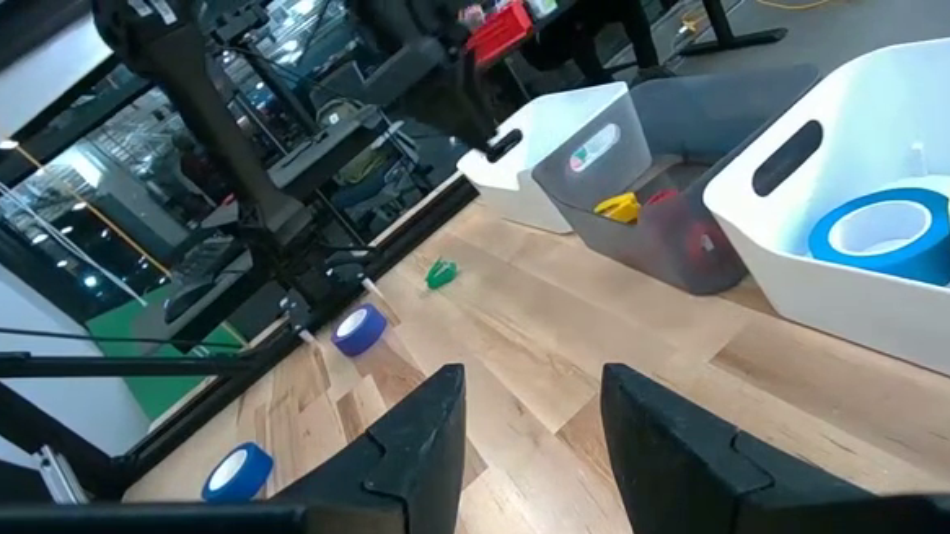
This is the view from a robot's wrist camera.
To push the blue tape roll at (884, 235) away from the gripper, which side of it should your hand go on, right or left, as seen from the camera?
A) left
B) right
A
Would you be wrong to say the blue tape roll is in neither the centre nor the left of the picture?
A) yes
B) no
B
